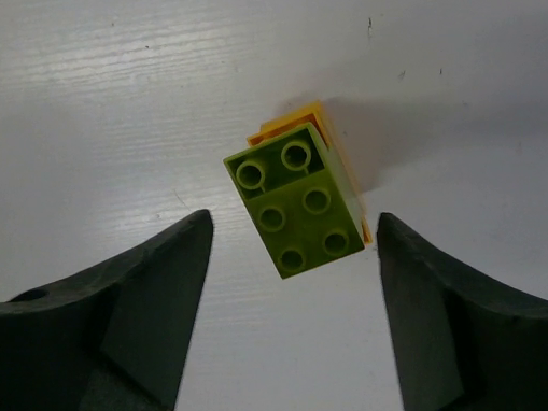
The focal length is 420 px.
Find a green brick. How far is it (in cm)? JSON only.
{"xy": [295, 190], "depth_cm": 13.7}
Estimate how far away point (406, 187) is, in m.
0.233
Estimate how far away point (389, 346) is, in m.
0.261
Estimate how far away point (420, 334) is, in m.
0.093
